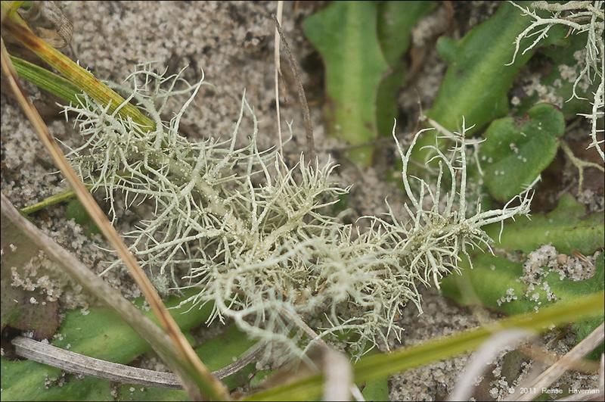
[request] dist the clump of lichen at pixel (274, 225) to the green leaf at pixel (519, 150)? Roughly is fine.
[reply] 4 centimeters
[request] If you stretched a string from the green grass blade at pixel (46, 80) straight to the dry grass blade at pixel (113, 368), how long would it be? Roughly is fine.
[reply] 4 centimeters
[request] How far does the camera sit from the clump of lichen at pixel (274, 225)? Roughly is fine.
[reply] 12 centimeters
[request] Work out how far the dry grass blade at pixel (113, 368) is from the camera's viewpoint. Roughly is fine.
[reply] 12 centimeters
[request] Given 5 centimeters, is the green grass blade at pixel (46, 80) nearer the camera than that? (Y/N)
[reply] N
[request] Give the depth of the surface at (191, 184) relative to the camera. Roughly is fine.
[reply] 12 centimeters
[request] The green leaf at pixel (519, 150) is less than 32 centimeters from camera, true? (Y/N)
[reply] Y
